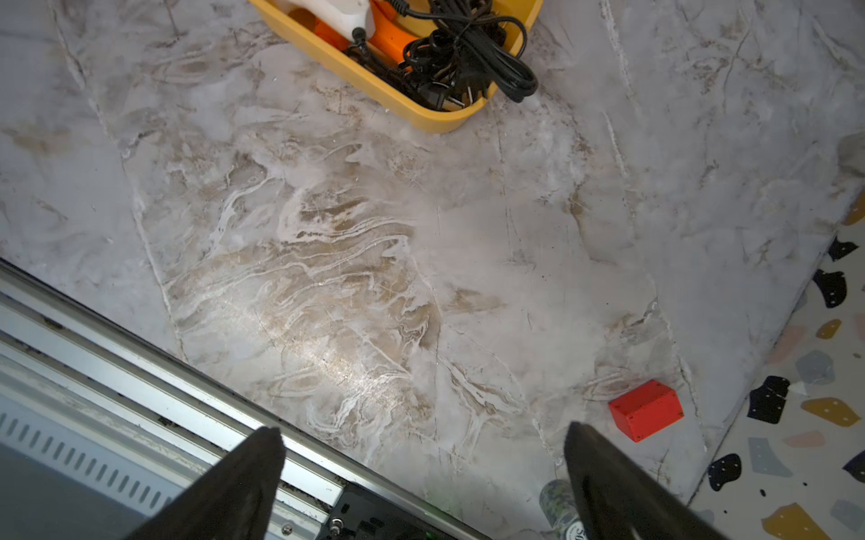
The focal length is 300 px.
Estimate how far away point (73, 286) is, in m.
0.281
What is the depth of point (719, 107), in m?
0.322
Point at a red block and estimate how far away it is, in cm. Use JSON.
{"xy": [647, 409], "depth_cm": 30.1}
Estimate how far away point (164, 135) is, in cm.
28.1
